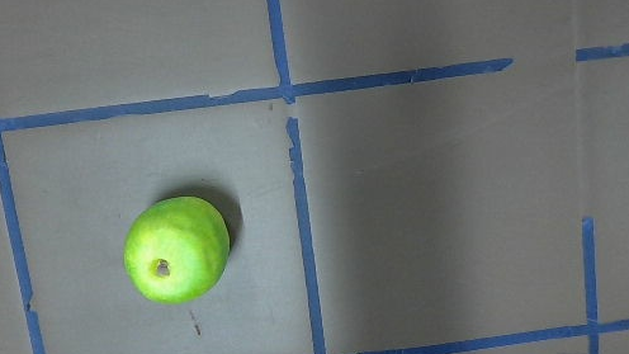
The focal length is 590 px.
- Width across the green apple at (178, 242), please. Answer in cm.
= 8
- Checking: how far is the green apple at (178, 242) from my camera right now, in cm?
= 43
